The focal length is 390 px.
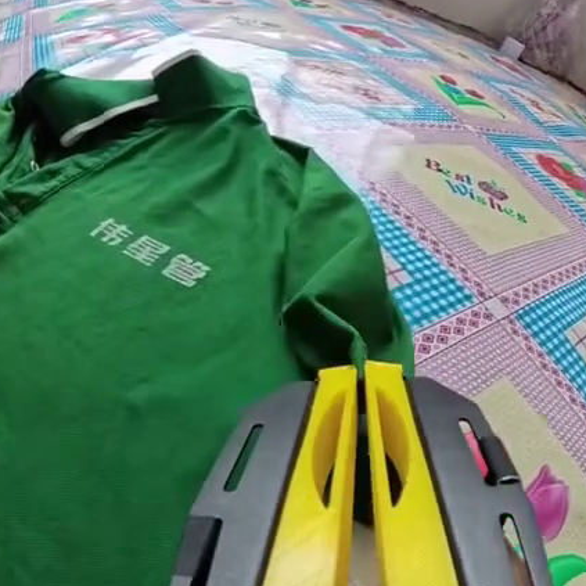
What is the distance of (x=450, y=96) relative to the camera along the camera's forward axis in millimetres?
606

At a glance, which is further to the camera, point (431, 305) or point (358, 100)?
point (358, 100)

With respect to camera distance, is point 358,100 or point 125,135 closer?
point 125,135

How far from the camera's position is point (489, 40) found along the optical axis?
1.168 m

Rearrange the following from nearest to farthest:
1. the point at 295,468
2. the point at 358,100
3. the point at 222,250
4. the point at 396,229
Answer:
the point at 295,468, the point at 222,250, the point at 396,229, the point at 358,100

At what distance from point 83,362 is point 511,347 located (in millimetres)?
280

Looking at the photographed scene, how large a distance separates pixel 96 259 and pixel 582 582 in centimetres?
36.2

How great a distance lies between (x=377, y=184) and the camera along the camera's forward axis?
36.4 centimetres

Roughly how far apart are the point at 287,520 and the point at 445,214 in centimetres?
34.3

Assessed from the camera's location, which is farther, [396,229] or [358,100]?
[358,100]

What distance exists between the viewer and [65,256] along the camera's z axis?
0.238m

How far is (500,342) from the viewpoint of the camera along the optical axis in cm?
25.6

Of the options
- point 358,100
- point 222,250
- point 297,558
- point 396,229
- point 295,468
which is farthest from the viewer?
point 358,100

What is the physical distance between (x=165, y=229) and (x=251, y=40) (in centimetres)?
49.3

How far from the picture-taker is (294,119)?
0.424 m

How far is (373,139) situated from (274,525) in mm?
430

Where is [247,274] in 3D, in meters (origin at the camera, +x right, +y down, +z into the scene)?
(-0.028, -0.011, 0.243)

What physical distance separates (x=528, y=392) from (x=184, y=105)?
38.4 centimetres

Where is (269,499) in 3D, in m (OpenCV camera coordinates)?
(-0.006, 0.041, 0.072)

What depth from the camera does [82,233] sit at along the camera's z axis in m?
0.253

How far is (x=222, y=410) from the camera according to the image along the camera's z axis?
184 millimetres

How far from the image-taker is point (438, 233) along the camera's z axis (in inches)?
13.00

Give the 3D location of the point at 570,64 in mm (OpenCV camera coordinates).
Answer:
(942, -913, 1100)
